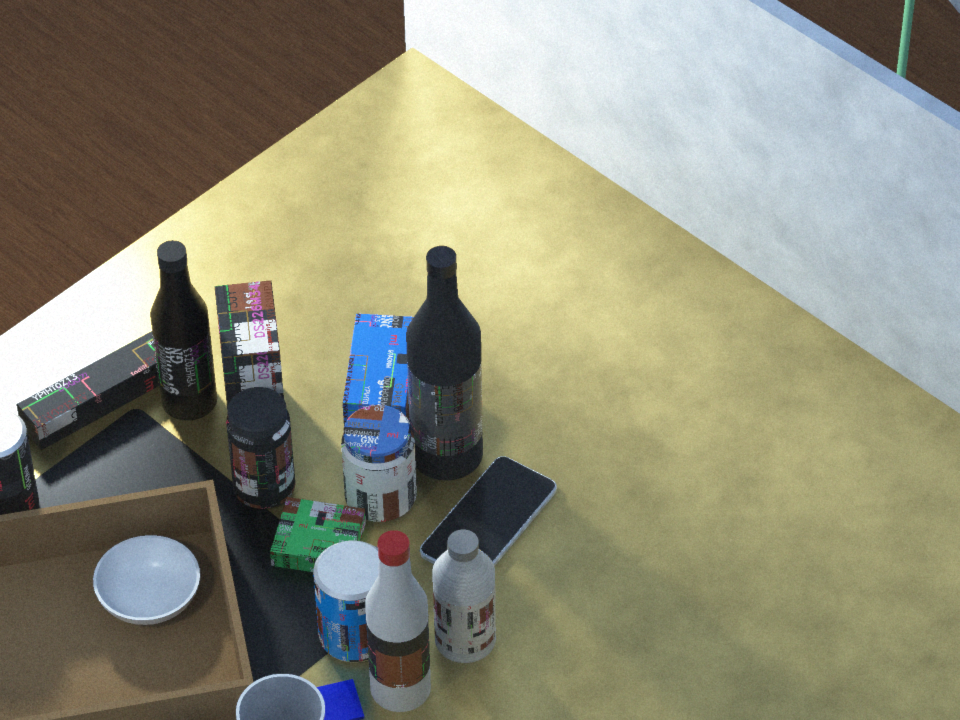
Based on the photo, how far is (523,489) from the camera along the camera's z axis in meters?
3.350

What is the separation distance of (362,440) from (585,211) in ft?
1.636

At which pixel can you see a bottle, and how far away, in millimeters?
(464, 600), 3137 millimeters

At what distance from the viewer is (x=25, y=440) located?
326.2cm

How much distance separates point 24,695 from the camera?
319.0cm

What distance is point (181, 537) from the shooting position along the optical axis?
10.889 ft

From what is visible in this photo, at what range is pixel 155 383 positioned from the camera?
345.3cm

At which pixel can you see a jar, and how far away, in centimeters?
[260,447], 326.6 centimeters

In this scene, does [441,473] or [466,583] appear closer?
[466,583]

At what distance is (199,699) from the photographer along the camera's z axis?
3.108 metres

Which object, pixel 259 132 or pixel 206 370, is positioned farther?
pixel 259 132

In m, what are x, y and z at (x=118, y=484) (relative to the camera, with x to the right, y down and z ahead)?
(-0.378, 0.130, 3.370)

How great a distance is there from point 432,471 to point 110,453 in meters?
0.342

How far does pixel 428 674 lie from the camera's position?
316.4cm

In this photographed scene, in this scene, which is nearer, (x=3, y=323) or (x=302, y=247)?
(x=302, y=247)

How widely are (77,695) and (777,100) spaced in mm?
940

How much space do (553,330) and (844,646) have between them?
51.3 centimetres

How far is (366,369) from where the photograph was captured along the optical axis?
3.375 m

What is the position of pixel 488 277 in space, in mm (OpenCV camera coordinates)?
(9, -91, 3560)
